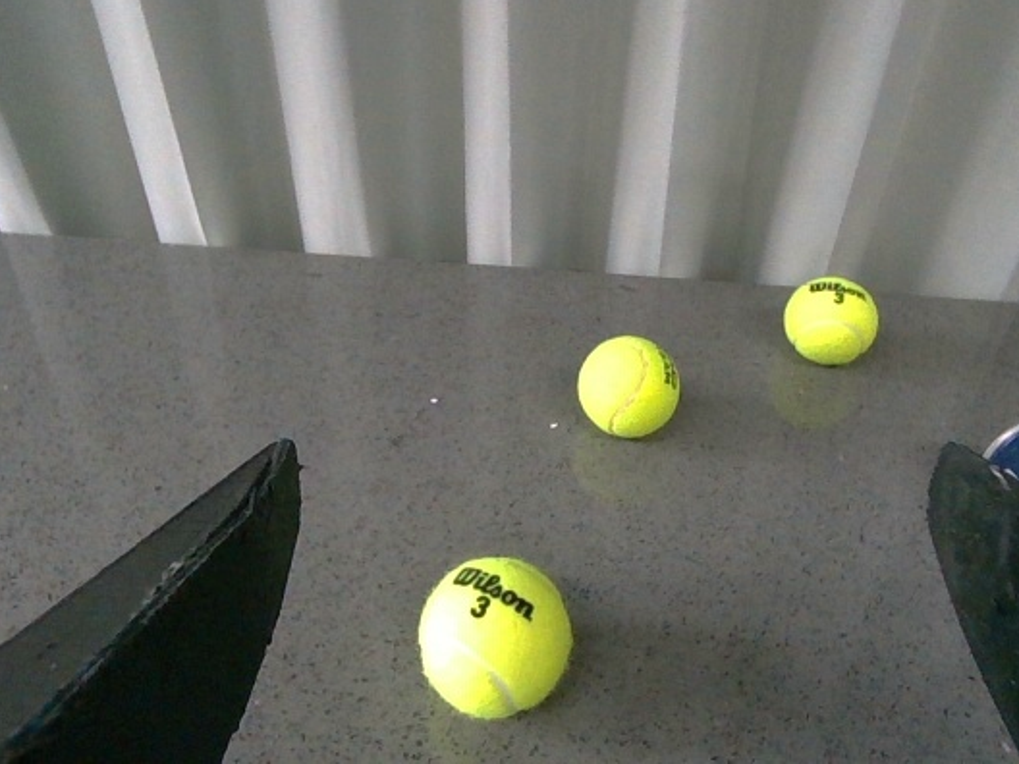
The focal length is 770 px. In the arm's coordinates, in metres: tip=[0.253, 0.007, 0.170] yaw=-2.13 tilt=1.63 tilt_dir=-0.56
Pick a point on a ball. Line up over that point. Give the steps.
Ball: at (493, 627)
Where the gripper would land: below the image
Gap right in the image ≈ -0.022 m
Gap up in the image ≈ 0.149 m
Image right, in the arm's axes = (cos(yaw), sin(yaw)) = (cos(-2.13), sin(-2.13)) = (-0.531, -0.848)
Image up, in the arm's axes = (-sin(yaw), cos(yaw)) = (0.848, -0.531)
Move = gap right × image right + gap up × image up = -0.022 × (-0.531, -0.848) + 0.149 × (0.848, -0.531) = (0.138, -0.060) m
Target = tip + move = (0.253, 0.007) + (0.138, -0.060) = (0.391, -0.053) m
Length of the move = √(0.138² + (-0.060)²) = 0.150 m
Lined up to begin with (within 0.02 m)? 0.150 ≥ 0.02, so no
